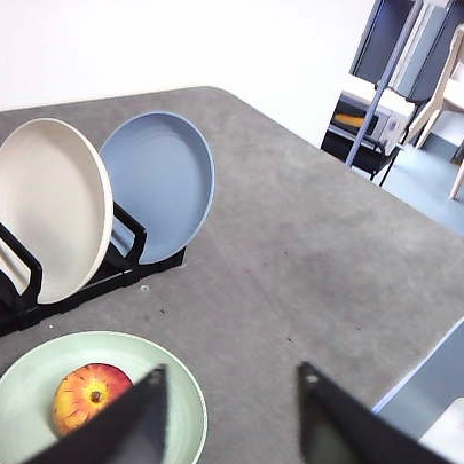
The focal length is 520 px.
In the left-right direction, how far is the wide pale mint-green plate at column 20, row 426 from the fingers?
Should be 19.8 centimeters left.
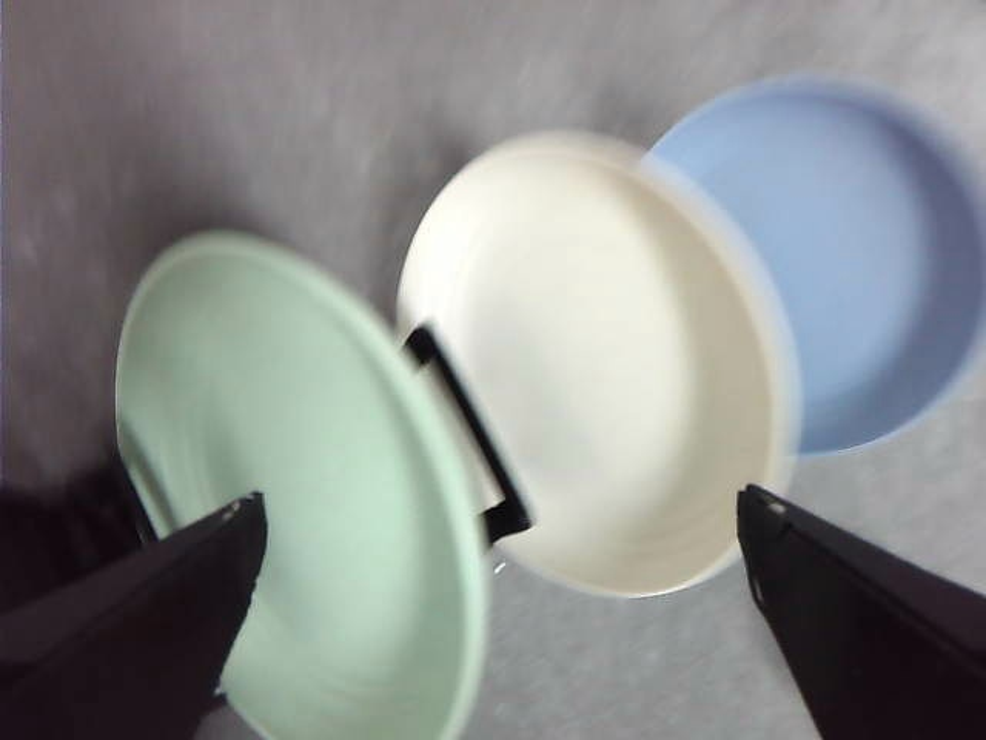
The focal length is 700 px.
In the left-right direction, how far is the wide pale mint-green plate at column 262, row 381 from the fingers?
Should be 9.0 centimeters left.
